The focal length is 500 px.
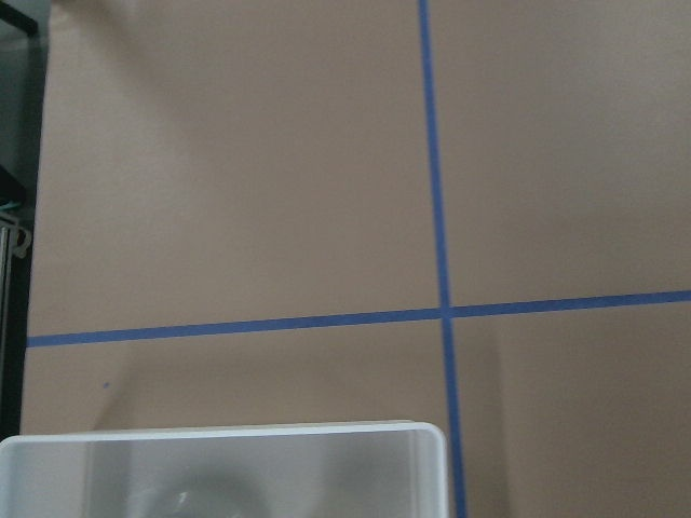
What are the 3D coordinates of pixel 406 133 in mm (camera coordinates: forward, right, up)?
(494, 59, 127)

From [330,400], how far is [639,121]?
15.55 inches

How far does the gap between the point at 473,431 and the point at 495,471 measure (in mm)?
37

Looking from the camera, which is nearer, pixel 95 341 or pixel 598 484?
pixel 598 484

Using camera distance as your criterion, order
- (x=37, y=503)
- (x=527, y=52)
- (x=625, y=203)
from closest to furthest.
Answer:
(x=37, y=503)
(x=625, y=203)
(x=527, y=52)

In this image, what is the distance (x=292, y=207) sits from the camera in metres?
0.487

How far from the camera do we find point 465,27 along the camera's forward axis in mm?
511

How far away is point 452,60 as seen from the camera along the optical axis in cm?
50.5

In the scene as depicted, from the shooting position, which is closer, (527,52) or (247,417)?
(247,417)

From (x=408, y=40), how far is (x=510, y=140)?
147 millimetres

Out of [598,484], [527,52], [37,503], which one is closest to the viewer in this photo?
[37,503]

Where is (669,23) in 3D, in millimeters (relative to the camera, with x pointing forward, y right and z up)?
(498, 323, 239)

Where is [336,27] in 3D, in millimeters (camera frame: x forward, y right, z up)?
(520, -10, 243)

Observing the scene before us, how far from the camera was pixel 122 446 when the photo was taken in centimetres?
45.3

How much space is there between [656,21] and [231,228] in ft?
1.546

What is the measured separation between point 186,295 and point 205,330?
39 millimetres

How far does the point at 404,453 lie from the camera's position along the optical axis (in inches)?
17.24

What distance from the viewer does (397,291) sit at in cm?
46.6

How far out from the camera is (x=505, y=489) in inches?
16.87

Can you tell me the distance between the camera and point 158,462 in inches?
17.68

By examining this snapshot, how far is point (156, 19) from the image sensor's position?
1.754ft

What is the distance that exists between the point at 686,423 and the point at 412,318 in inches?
9.79

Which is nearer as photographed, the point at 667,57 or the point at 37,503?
the point at 37,503
